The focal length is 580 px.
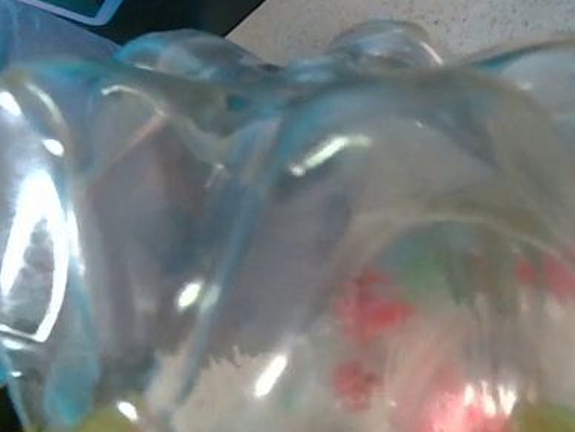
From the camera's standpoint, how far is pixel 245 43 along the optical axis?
73.6 centimetres

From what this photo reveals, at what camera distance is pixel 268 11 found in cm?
69.7

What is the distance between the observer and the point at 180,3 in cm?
74.0

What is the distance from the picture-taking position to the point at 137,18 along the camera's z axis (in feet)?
2.57

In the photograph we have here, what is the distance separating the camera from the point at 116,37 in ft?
2.74

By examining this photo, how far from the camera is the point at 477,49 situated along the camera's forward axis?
0.40m

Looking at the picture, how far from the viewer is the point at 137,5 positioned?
75.3 cm

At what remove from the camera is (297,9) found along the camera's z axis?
0.64 metres
